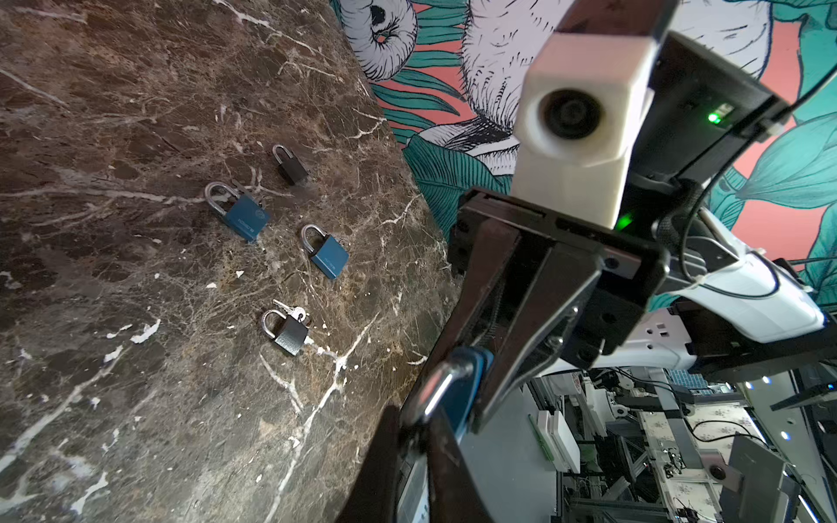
**Question:** Across, is the big blue padlock at [245, 219] bigger than 0.02 metres?
**Answer:** Yep

**Question:** Give me the range from the camera to the big blue padlock at [245, 219]. Report lengths in meters.
**Answer:** 0.307 metres

**Question:** What depth would a depth sensor at the camera report for the small black padlock at [292, 169]? Report lengths in meters.
**Answer:** 0.384 metres

